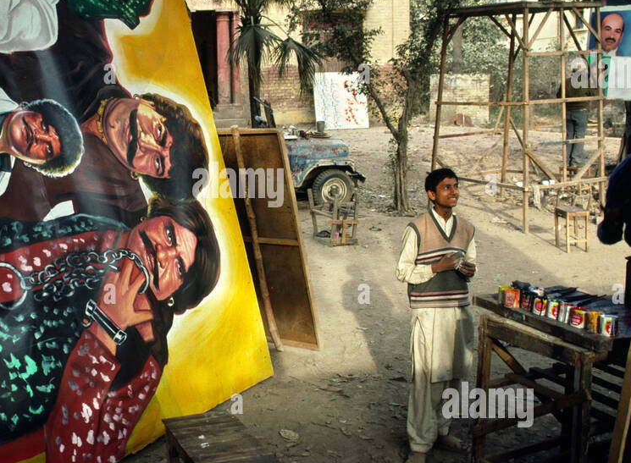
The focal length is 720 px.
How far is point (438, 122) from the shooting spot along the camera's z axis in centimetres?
1164

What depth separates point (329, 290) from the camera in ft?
29.0

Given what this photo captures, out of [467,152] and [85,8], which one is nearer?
[85,8]

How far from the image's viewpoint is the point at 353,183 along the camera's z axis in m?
12.8

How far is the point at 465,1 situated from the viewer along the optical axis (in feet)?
41.2

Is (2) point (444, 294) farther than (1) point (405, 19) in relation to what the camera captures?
No

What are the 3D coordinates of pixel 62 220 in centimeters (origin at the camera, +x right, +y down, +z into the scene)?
(-158, -7, 437)

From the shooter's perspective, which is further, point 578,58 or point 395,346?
point 578,58

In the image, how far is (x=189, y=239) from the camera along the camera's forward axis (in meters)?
5.49

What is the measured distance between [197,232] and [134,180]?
763 millimetres

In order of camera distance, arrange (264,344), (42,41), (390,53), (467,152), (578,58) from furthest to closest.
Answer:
(390,53) > (467,152) > (578,58) > (264,344) > (42,41)

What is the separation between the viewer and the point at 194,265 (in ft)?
18.1

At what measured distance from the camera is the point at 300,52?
13.2 metres

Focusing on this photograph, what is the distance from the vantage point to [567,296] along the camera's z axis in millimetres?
4219

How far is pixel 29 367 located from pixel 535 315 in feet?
9.31

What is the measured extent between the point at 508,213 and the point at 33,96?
9.74m

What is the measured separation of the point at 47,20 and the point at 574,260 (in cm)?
764

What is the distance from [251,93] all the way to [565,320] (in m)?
10.7

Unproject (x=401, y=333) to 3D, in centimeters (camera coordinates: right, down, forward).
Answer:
(86, 104, 752)

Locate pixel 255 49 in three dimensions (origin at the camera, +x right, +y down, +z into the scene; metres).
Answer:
(-1.13, -3.40, 13.40)

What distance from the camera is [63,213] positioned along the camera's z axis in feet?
14.4

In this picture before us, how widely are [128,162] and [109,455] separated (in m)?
1.99

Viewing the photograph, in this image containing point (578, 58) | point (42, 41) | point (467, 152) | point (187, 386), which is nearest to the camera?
point (42, 41)
